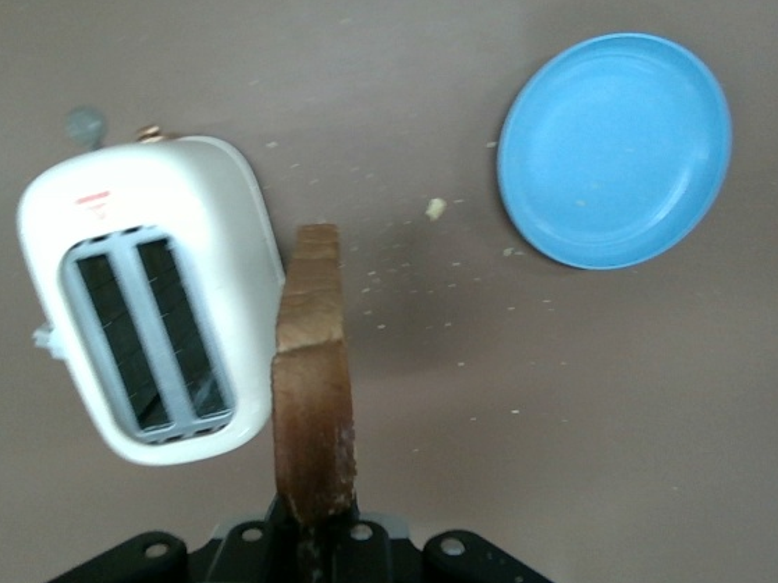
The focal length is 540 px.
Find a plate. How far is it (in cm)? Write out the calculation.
Location: (615, 141)
Opposite edges: (527, 238), (703, 62)
Size in pixels = √((703 - 527)² + (238 - 62)²) = 249 px
Actual size ≈ 20.0 cm
Distance = focal length · actual size / size in pixels = 540 · 20.0 / 249 = 43.4 cm
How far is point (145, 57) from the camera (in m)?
0.461
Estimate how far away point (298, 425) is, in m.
0.126
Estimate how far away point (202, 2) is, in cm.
45.0
